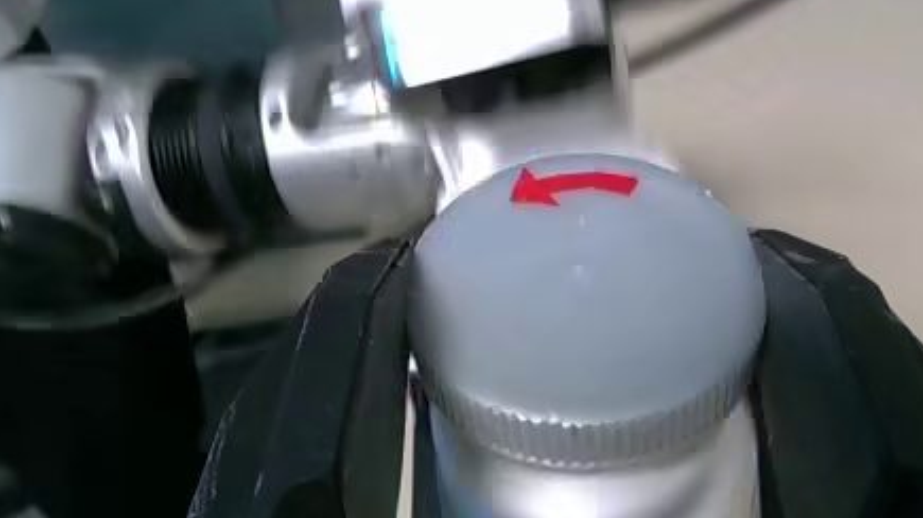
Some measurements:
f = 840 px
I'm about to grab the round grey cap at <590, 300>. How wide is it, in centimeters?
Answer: 5.1 cm
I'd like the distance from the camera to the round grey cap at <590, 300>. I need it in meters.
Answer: 0.119 m
